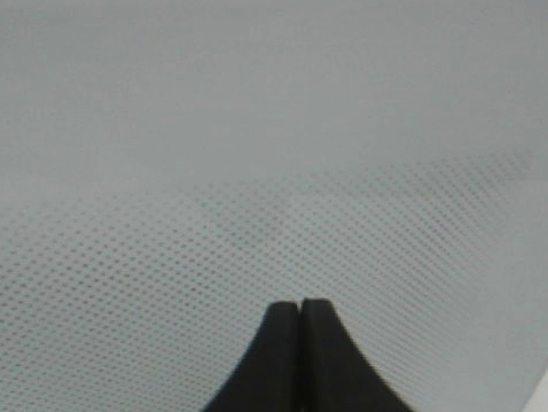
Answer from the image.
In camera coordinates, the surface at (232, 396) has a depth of 8.3 centimeters.
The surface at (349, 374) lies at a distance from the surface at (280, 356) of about 1.2 centimeters.
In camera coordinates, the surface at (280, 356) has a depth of 9.3 centimeters.
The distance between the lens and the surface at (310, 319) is 10.7 centimeters.
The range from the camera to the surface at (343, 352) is 9.4 centimeters.
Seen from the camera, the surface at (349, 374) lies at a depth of 8.7 centimeters.
